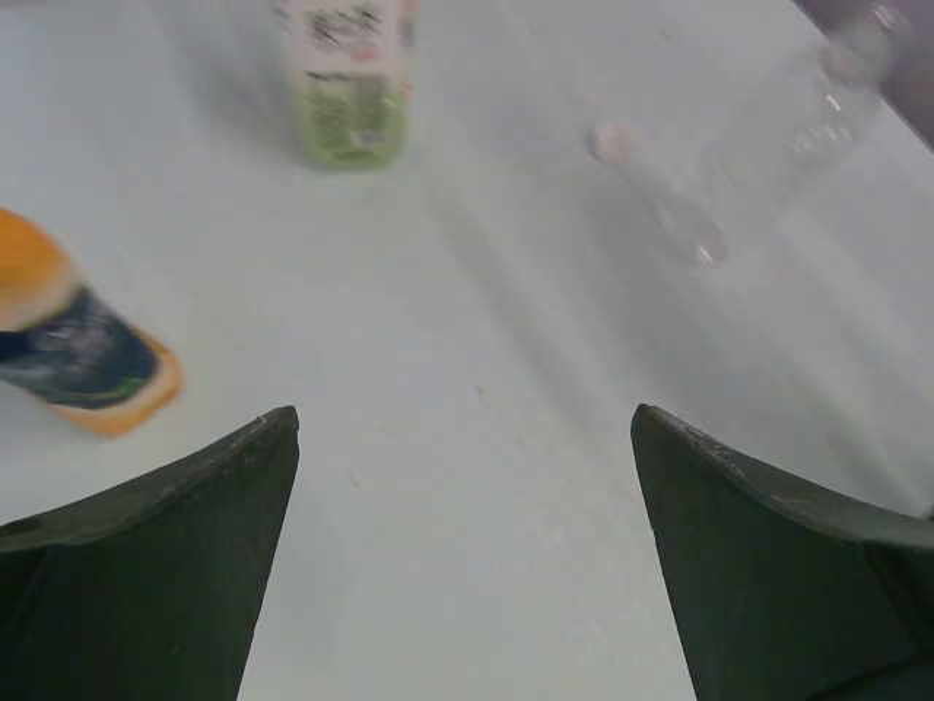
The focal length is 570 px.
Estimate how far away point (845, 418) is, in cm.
44.0
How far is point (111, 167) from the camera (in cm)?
41.7
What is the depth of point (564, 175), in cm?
47.6
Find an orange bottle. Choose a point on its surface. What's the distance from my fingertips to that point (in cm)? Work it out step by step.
Where the fingertips would meet: pixel (465, 423), depth ≈ 14.9 cm
Orange bottle: pixel (69, 351), depth ≈ 25.4 cm
Forward = object depth - fingertip depth = 25.4 - 14.9 = 10.5 cm
Right of the fingertips ≈ -17.9 cm
Down from the fingertips ≈ -1.9 cm
Distance = √(forward² + right² + down²) = √(10.5² + (-17.9)² + (-1.9)²) = 20.8 cm
